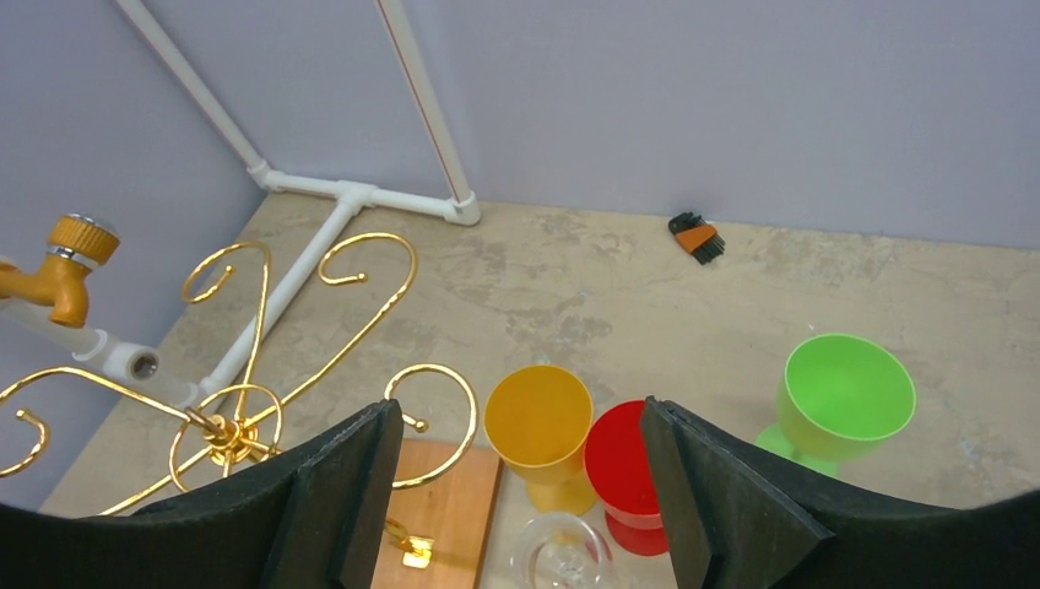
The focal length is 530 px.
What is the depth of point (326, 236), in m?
0.755
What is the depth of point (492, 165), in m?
0.717
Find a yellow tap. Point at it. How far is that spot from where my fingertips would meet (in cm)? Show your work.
Where the fingertips would meet: pixel (523, 396), depth ≈ 14.8 cm
Yellow tap: pixel (85, 238), depth ≈ 38.2 cm
Forward = object depth - fingertip depth = 38.2 - 14.8 = 23.4 cm
Right of the fingertips ≈ -32.1 cm
Down from the fingertips ≈ -7.2 cm
Straight-line distance = sqrt(forward^2 + right^2 + down^2) = sqrt(23.4^2 + (-32.1)^2 + (-7.2)^2) = 40.4 cm
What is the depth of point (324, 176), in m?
0.832
